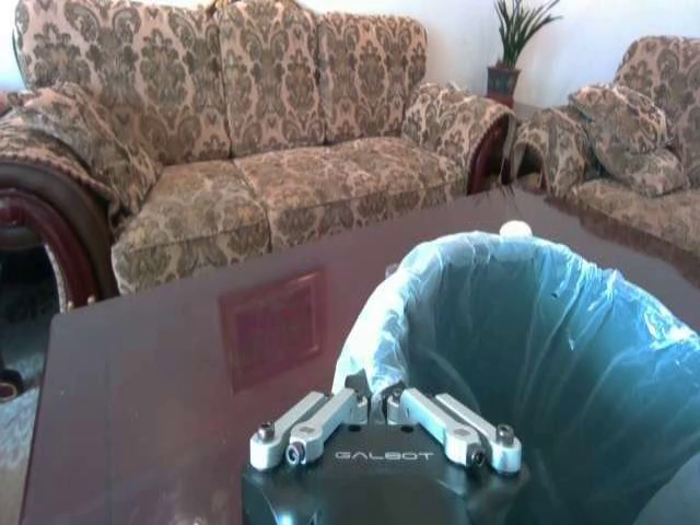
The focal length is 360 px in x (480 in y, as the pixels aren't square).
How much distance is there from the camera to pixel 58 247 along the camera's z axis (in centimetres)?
109.1

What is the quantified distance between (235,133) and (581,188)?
171.0cm

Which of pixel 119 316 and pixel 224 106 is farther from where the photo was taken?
pixel 224 106

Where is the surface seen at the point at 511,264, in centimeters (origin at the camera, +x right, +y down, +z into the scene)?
(13.2, 0.0, 29.5)

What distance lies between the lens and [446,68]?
273.3 cm

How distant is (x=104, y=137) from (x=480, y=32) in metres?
2.651

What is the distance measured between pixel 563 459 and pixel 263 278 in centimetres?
78.0

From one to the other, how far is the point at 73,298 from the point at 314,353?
932 mm

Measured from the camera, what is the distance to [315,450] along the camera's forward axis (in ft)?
0.460

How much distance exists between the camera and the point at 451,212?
4.299ft

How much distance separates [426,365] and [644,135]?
195.4cm

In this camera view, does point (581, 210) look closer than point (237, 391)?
No

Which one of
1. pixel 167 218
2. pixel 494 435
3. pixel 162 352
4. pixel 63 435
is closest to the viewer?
pixel 494 435

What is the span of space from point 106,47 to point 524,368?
1782 millimetres

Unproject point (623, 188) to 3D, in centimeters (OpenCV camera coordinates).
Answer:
(128.0, -26.7, 166.3)

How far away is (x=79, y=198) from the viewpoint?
3.596 ft

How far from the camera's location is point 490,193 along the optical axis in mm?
1477

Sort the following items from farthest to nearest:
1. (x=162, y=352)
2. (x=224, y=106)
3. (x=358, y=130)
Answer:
(x=358, y=130) > (x=224, y=106) > (x=162, y=352)

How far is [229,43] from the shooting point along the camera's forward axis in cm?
169.8

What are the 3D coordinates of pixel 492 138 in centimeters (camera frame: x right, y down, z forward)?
(74.3, -50.4, 189.1)

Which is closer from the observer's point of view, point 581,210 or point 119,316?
point 119,316

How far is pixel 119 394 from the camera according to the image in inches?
25.31

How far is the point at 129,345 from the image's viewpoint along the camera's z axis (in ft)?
2.423
